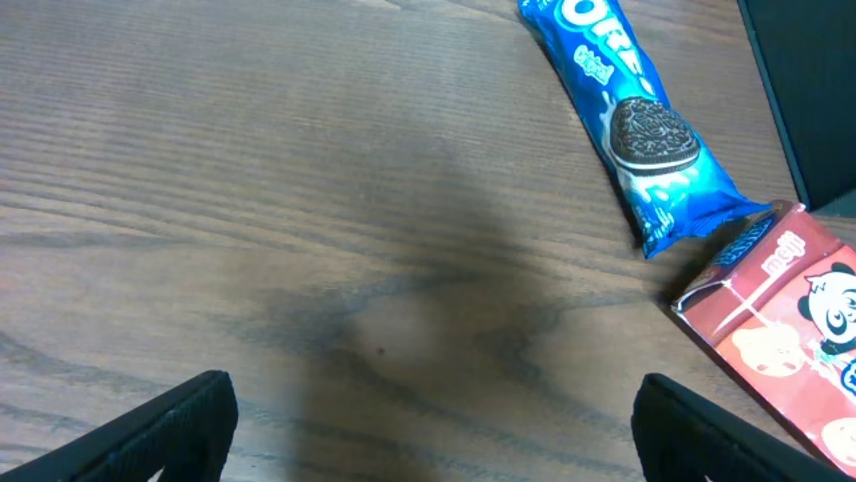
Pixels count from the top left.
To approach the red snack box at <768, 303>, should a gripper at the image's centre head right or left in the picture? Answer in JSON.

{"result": "right"}

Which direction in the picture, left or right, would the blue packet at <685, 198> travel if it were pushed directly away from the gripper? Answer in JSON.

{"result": "right"}

